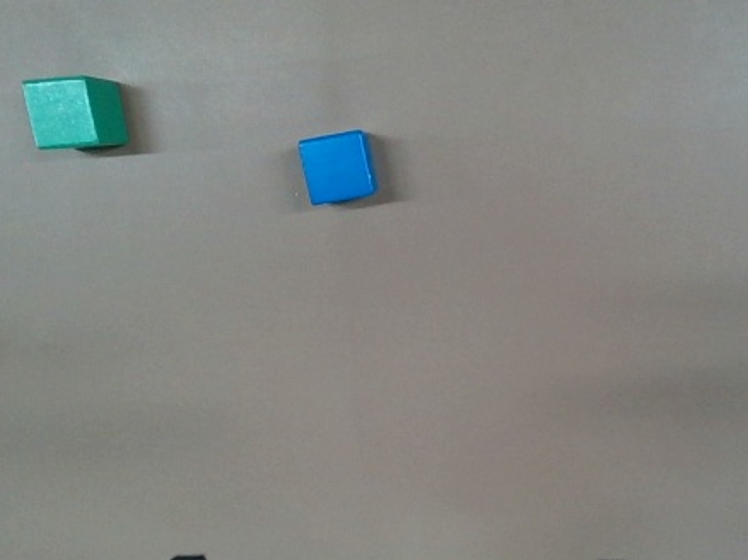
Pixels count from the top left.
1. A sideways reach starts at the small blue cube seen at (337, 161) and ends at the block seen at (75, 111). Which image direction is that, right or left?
left
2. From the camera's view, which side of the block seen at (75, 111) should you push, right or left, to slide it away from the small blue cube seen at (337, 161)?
right
